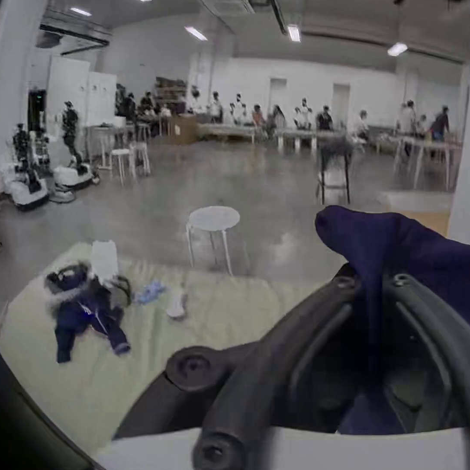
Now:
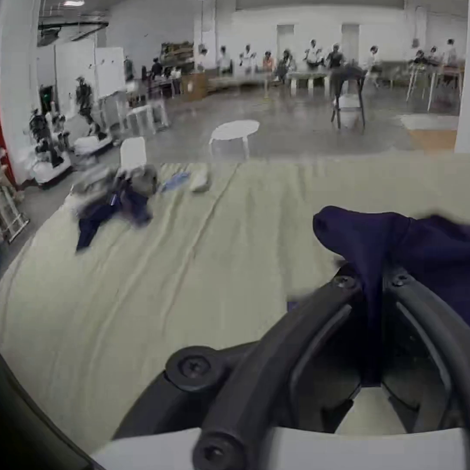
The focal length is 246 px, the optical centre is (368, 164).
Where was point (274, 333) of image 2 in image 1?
on the gripper
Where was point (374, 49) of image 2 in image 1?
[363, 114]
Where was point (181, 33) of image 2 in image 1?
[177, 69]
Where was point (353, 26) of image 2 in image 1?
[344, 87]
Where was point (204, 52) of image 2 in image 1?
[196, 94]
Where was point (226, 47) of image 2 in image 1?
[219, 93]
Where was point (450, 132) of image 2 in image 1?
[439, 216]
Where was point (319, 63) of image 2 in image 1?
[307, 124]
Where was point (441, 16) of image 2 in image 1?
[432, 83]
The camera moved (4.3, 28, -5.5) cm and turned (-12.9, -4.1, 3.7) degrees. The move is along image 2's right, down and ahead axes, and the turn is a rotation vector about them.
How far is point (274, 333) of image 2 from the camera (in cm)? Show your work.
Same point in image 1: it moves with the camera, so can't triangulate
Estimated depth ≈ 6.2 cm
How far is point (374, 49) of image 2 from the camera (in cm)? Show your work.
Same point in image 1: (363, 114)
Lens distortion: too large to triangulate
Estimated depth ≈ 650.4 cm
